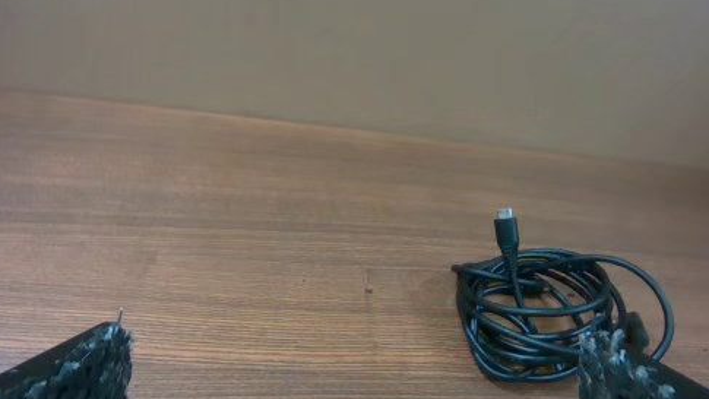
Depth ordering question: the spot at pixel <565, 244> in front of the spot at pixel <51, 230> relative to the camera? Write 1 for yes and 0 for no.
0
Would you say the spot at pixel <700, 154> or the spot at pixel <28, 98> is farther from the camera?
The spot at pixel <700, 154>
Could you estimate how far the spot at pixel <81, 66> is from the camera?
0.569 meters
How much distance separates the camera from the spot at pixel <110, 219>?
0.385 meters
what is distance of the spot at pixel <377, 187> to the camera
0.503 meters
